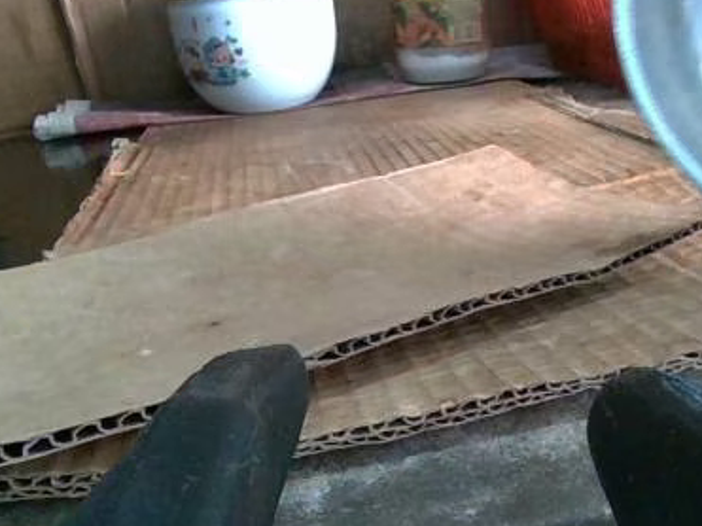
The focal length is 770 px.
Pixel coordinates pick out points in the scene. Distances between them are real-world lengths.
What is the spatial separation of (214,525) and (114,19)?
2.086ft

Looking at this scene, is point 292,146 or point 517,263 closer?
point 517,263

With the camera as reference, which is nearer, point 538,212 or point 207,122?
point 538,212

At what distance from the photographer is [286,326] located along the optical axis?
0.688ft

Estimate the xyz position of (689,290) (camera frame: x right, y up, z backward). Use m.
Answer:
(0.092, -0.007, -0.204)

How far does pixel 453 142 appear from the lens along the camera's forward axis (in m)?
0.412

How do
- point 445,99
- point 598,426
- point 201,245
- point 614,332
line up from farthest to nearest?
1. point 445,99
2. point 201,245
3. point 614,332
4. point 598,426

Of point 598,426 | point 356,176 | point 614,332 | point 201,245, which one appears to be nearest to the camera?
point 598,426

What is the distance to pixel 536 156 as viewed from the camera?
360 mm

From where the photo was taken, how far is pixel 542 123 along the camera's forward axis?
43.1 centimetres

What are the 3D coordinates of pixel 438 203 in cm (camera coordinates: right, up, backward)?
(3.3, 2.2, -29.1)

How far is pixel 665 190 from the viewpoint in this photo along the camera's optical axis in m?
0.285

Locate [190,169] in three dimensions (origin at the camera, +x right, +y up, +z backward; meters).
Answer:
(-0.087, 0.050, -0.427)

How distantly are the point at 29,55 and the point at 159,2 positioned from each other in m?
0.113

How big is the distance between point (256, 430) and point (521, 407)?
0.107 meters

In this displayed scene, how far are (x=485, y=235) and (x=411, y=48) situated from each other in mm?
372

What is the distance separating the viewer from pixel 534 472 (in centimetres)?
15.7

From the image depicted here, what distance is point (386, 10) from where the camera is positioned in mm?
658

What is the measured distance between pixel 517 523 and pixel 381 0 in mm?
576

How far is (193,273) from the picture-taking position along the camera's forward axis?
24.9 cm

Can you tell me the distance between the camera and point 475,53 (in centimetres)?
59.2

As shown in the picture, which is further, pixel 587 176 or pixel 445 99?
pixel 445 99

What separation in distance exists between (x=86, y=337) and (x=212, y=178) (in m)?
0.200
